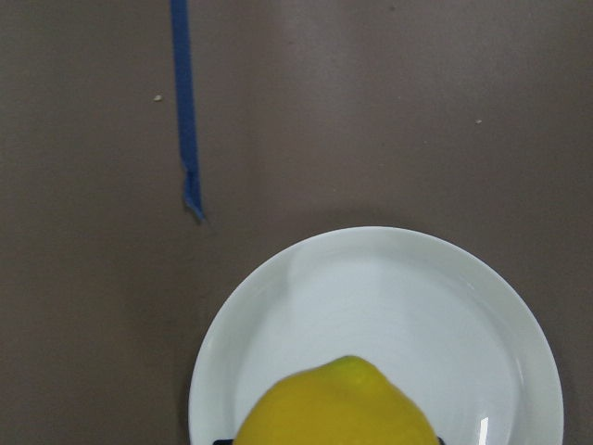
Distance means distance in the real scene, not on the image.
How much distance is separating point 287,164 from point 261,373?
127 millimetres

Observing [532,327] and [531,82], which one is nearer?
[532,327]

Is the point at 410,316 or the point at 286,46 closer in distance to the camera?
the point at 410,316

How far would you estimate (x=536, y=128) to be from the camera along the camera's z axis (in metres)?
0.271

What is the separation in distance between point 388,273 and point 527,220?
94 mm

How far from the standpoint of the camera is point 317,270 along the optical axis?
0.835 ft

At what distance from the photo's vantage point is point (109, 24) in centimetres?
28.0

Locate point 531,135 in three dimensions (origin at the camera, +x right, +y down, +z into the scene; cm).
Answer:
(14.7, -5.6, 27.1)

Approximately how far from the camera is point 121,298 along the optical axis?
0.265m

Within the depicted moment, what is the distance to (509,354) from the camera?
9.68 inches

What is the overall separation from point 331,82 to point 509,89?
0.113 m

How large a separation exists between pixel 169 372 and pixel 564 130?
28.8 cm

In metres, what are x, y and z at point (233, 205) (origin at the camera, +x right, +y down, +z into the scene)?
(-0.039, -0.012, 0.269)

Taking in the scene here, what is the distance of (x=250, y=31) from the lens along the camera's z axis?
0.279m

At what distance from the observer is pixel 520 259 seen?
26.2cm

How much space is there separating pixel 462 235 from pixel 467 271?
0.085ft

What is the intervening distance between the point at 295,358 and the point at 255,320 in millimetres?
32

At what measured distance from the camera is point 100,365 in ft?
0.858

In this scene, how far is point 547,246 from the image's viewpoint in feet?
0.865

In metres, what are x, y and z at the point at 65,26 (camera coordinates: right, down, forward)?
(-0.152, -0.130, 0.281)
